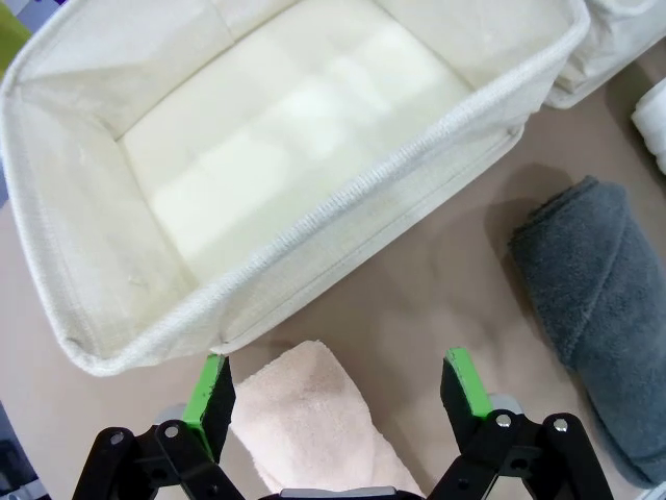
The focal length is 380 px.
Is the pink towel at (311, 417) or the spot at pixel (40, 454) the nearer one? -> pink towel at (311, 417)
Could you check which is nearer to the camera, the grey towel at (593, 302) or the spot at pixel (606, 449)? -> grey towel at (593, 302)
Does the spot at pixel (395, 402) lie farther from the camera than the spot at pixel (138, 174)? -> Nope.
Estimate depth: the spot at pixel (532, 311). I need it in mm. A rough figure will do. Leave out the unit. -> 236
